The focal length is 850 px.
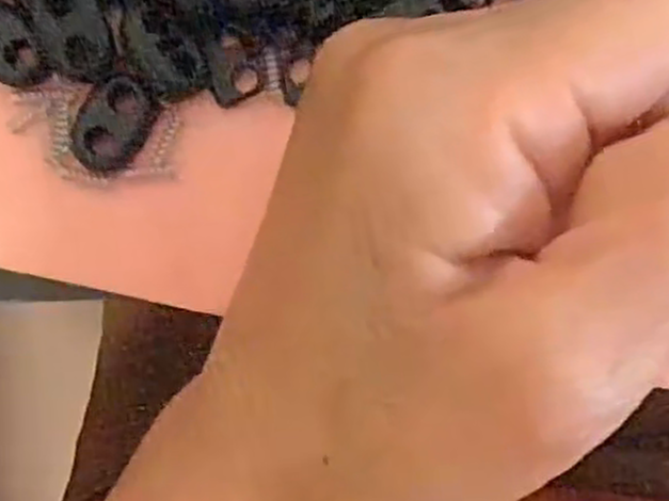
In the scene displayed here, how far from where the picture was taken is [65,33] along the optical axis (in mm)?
175

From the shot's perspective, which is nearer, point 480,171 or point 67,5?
point 480,171

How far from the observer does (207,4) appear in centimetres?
17.7

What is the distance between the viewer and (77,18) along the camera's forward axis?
0.573 feet

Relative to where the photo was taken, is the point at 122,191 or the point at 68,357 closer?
the point at 122,191

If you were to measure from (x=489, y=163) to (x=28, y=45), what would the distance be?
111mm

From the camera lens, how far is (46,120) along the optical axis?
0.180 metres

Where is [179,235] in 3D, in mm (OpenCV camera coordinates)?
(-34, -3, 181)

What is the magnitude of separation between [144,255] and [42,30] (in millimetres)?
51

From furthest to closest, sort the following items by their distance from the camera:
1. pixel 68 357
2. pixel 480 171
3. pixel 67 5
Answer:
pixel 68 357
pixel 67 5
pixel 480 171

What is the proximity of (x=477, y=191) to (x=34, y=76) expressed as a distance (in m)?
0.110

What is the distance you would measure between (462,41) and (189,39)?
0.268 feet

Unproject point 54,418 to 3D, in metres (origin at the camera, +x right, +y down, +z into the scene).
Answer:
(-0.088, 0.053, 0.256)

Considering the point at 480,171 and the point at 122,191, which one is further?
the point at 122,191

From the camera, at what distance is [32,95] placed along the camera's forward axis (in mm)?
179

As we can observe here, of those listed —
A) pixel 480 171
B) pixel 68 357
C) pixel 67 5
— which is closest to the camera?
pixel 480 171

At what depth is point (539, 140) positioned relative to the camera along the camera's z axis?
11.3cm

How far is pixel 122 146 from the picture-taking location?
0.585 ft

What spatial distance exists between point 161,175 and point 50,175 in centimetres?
2.4

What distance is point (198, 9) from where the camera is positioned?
0.177 metres

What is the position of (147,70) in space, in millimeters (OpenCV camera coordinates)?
(-40, -37, 177)

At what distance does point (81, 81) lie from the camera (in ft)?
0.578

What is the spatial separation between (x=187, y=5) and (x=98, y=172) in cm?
3.9
